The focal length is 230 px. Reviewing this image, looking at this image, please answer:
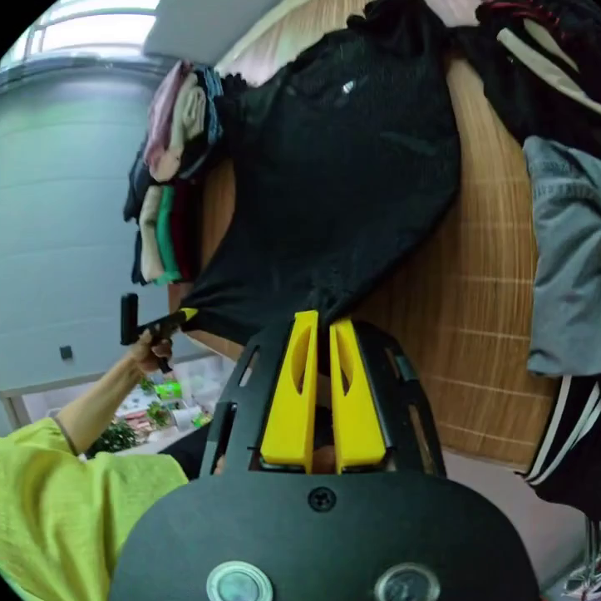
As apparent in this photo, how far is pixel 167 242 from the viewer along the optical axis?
692 mm

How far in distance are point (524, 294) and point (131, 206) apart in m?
1.286

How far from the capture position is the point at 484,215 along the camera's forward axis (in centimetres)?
18.6

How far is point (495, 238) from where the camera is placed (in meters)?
0.179

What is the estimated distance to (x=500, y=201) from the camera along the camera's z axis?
171 millimetres

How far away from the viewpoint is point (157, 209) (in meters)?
0.674

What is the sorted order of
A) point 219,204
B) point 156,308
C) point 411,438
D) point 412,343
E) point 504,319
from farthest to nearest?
point 156,308, point 219,204, point 412,343, point 504,319, point 411,438

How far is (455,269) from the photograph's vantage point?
21.1 cm

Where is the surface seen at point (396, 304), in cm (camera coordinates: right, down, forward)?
(11.7, 0.4, 26.6)

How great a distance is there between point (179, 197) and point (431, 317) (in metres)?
0.834

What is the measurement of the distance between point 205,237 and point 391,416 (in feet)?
2.549

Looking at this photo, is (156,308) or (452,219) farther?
(156,308)

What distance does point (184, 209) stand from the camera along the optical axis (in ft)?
2.407

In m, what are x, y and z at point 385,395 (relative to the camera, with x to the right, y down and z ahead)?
(0.029, 0.032, 0.071)

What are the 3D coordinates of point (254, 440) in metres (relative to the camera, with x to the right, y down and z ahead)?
(-0.014, 0.041, 0.060)

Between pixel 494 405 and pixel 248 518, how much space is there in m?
0.263

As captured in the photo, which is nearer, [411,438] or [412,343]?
[411,438]

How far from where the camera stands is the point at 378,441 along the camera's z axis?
0.057 metres

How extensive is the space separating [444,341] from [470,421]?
0.099 meters

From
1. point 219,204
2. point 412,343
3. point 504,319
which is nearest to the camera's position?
point 504,319

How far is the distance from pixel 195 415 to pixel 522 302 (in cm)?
255.0

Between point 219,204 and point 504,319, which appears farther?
point 219,204

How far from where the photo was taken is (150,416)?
7.817 ft
